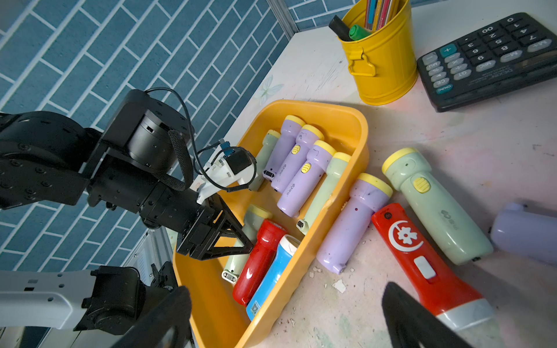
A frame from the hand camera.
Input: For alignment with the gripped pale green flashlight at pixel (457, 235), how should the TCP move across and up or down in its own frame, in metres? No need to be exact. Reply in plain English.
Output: In the gripper's frame, pointing the fingers straight at the gripped pale green flashlight at pixel (457, 235) calls for a shift of 0.16 m right and 0.04 m down.
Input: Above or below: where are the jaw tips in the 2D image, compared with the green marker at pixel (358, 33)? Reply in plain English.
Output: In the 2D image, the jaw tips are below the green marker at pixel (358, 33).
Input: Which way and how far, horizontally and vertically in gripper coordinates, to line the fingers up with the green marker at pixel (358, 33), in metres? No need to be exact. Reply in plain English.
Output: The sideways and vertical offset from the gripper's axis to the green marker at pixel (358, 33) is 0.10 m right and 0.13 m up.
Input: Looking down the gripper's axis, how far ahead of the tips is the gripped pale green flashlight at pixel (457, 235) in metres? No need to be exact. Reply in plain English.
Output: About 0.08 m.
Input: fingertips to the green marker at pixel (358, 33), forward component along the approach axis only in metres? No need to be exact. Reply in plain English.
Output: About 0.24 m along the axis.
